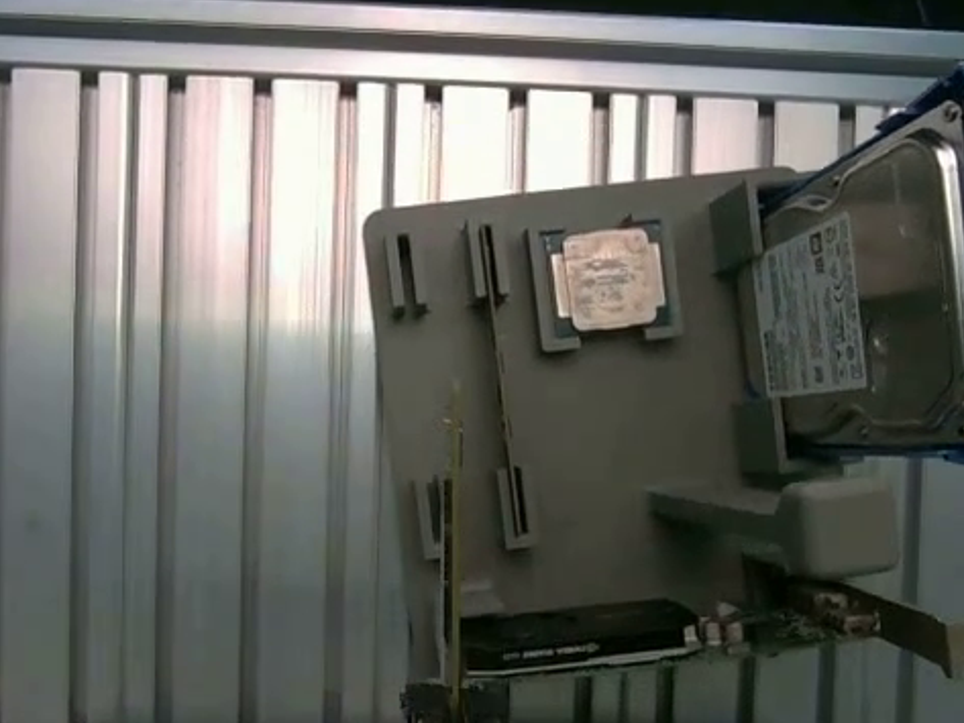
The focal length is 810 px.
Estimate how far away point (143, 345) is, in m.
0.369
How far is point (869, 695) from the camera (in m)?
0.384
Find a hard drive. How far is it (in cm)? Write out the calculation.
Pixel: (889, 306)
Edges: (876, 142), (906, 448)
Size in pixels = sqrt((906 - 876)^2 + (448 - 142)^2) = 307 px
Real size: about 10.1 cm
Depth = focal length * real size / size in pixels = 810 * 10.1 / 307 = 26.6 cm
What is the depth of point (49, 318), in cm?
36.8
